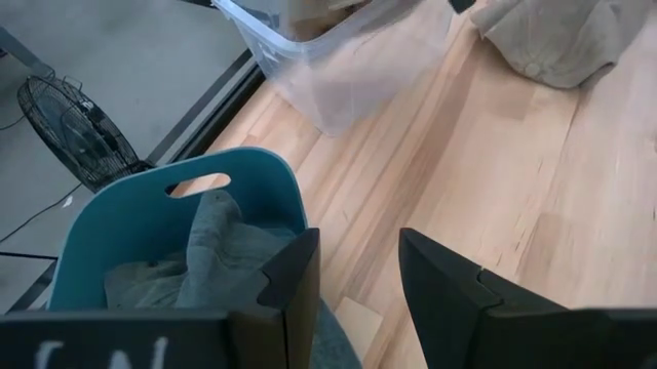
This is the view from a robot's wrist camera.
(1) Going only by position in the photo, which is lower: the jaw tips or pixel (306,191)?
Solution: the jaw tips
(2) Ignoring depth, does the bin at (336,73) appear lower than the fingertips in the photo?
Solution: no
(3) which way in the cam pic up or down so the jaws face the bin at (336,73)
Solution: up
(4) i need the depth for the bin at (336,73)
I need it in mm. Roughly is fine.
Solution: around 319 mm
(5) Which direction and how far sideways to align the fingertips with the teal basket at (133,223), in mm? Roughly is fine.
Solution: 190 mm left
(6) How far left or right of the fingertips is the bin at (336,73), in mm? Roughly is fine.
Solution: 6 mm left
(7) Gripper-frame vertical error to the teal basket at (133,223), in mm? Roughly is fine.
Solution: 77 mm down
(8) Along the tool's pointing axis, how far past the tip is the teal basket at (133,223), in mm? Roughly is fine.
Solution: around 173 mm
